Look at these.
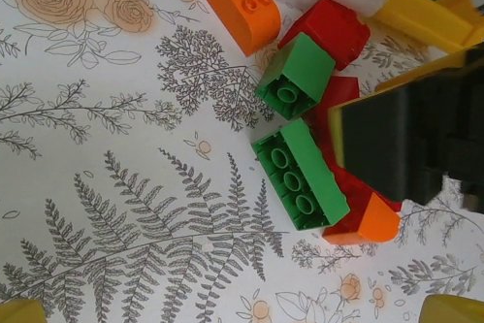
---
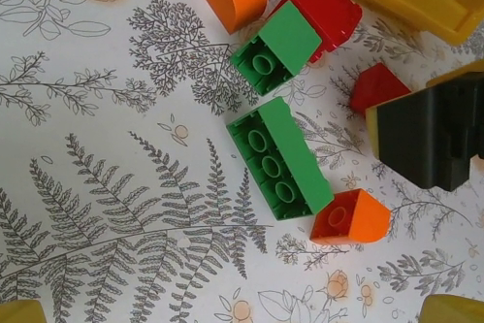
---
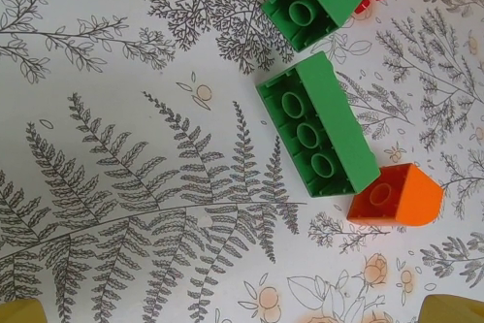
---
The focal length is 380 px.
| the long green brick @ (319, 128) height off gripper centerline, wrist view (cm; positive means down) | -1.6 |
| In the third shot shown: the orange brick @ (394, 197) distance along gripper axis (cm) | 9.3 |
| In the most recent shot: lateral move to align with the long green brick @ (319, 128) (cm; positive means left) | -4.0 |
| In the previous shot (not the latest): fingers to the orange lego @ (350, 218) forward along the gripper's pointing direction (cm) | 11.2 |
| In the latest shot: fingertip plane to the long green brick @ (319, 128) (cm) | 9.4 |
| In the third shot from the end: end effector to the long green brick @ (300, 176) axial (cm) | 12.9 |
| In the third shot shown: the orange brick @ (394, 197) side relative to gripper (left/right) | right |
